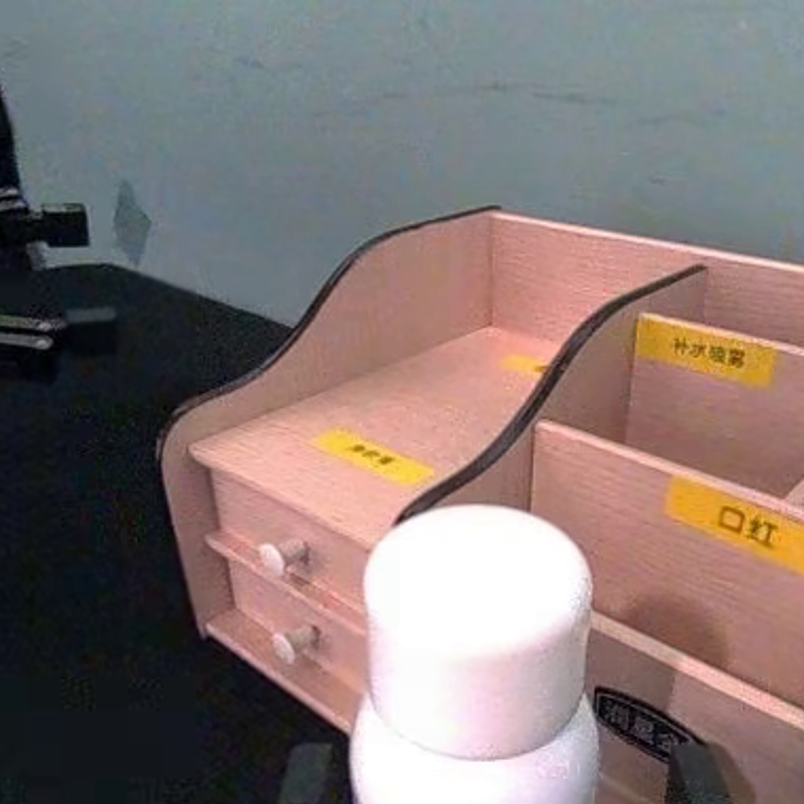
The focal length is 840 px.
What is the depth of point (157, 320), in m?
0.670
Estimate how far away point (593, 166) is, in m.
0.433
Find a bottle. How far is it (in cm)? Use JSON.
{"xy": [474, 741], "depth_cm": 12.5}
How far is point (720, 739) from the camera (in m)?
0.188
